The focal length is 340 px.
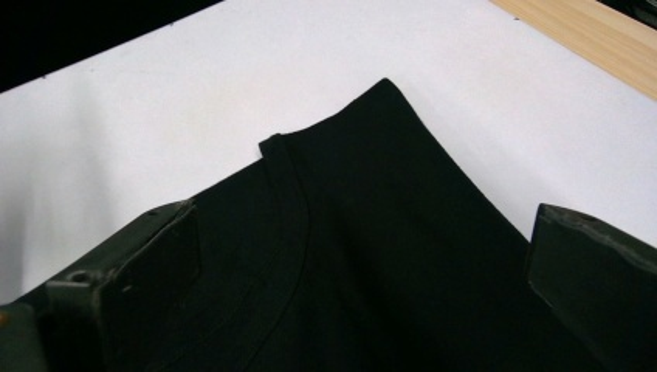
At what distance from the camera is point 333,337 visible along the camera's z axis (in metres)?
0.170

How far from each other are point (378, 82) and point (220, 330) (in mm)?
192

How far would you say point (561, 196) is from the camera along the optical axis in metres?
0.196

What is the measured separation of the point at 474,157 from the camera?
0.708ft

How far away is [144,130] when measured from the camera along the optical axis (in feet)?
0.872

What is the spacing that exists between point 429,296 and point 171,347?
13.9cm

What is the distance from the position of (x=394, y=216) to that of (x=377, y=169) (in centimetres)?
3.4

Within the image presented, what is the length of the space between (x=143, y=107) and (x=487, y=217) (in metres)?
0.274

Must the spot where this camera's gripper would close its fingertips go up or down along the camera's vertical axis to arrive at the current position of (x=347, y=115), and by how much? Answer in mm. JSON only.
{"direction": "up", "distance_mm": 57}

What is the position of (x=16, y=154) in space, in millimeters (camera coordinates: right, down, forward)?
(-254, -26, 272)

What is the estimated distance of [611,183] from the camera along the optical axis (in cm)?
19.6

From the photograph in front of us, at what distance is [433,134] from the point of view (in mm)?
229

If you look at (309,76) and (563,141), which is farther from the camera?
(309,76)

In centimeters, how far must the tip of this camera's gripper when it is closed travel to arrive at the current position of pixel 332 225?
9.1

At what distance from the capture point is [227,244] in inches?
8.04

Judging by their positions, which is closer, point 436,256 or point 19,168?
point 436,256

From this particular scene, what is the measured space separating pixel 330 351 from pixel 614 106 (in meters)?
0.239

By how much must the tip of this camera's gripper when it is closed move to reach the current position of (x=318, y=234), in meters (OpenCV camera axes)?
(-0.015, 0.022, 0.087)

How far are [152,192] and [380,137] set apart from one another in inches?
6.37

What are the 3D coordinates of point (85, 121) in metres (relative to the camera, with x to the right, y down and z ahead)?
(-0.203, -0.054, 0.281)

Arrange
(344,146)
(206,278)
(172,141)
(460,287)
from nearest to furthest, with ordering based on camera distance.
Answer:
(460,287) → (206,278) → (344,146) → (172,141)

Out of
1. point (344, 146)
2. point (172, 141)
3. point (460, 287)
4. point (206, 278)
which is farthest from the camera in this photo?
point (172, 141)

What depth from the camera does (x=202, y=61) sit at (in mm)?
302

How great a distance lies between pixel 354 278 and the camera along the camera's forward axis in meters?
0.184

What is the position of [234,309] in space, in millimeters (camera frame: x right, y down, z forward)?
(-51, 68, 184)

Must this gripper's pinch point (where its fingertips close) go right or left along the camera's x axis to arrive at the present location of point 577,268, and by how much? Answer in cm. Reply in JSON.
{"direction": "right", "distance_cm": 4.6}
